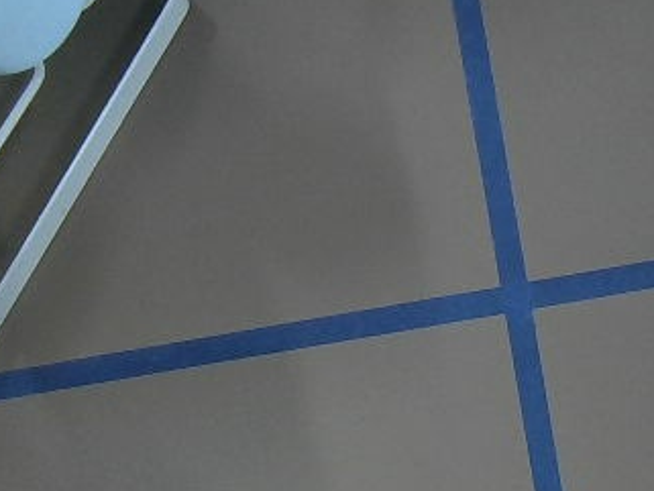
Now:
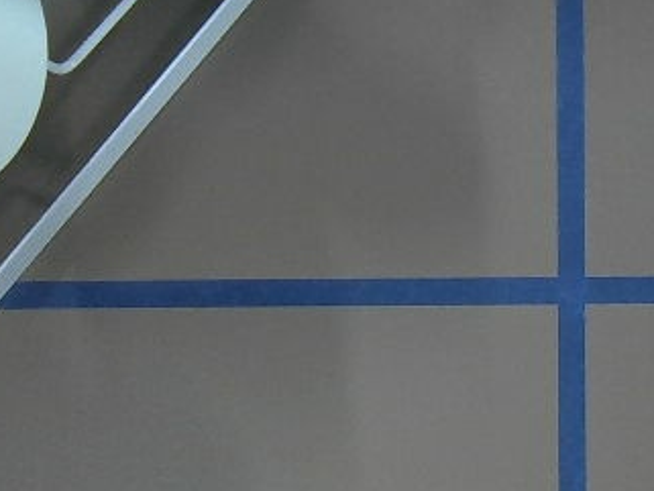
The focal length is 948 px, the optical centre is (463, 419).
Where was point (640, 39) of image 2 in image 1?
[544, 39]
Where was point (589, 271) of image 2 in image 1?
[531, 276]
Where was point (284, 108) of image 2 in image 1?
[204, 165]
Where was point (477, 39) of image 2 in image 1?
[383, 65]
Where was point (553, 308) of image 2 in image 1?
[500, 318]
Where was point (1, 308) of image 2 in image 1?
out of view
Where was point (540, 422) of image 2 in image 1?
[507, 432]
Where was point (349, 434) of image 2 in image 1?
[321, 475]
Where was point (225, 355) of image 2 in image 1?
[186, 416]
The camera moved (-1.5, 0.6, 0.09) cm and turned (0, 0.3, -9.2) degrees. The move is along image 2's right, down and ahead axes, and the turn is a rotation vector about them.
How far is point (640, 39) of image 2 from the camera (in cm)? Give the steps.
Same point in image 1: (544, 39)
Lens distortion: small
Without the rotation = (544, 39) rotated by (0, -0.3, 9.2) degrees = (599, 57)
Disparity in x = 599 − 640 = -41 px
Pixels from centre = 599 − 463 = 136 px
Depth = (focal length × move right − pixels from centre × move ahead) / disparity = (948 × (-1.5) − 136 × 0.09) / (-41) = (-1422 − 12.24) / (-41) = -1434.24 / (-41) = 35.0 cm
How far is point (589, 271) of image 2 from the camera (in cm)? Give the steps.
Same point in image 1: (531, 276)
Lens distortion: small
Without the rotation = (531, 276) rotated by (0, -0.3, 9.2) degrees = (548, 288)
Disparity in x = 548 − 589 = -41 px
Pixels from centre = 548 − 463 = 85 px
Depth = (focal length × move right − pixels from centre × move ahead) / disparity = (948 × (-1.5) − 85 × 0.09) / (-41) = (-1422 − 7.65) / (-41) = -1429.65 / (-41) = 34.9 cm
